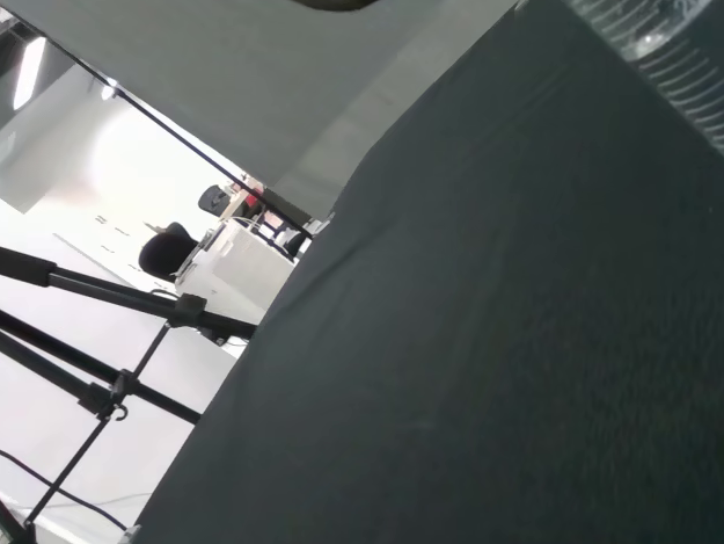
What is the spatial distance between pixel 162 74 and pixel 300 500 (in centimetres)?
204.5

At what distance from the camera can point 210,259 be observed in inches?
111.83

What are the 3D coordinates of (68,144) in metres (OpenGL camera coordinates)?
(-3.150, 1.374, -7.682)

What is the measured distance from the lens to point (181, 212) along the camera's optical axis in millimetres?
7900

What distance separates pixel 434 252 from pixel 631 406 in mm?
244

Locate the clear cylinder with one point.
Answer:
(666, 34)

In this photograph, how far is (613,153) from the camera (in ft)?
1.02

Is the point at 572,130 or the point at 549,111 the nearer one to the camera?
the point at 572,130

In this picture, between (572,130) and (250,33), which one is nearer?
(572,130)

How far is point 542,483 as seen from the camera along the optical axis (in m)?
0.21

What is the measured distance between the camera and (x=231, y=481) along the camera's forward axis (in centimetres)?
48.7

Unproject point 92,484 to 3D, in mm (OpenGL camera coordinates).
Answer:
(-826, -651, -2191)

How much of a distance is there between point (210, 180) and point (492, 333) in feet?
26.16

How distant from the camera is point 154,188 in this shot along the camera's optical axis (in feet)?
25.77

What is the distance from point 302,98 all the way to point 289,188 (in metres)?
0.43

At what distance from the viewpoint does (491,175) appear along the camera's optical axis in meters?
0.44

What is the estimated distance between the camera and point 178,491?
60.4cm

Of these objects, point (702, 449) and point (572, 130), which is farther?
point (572, 130)
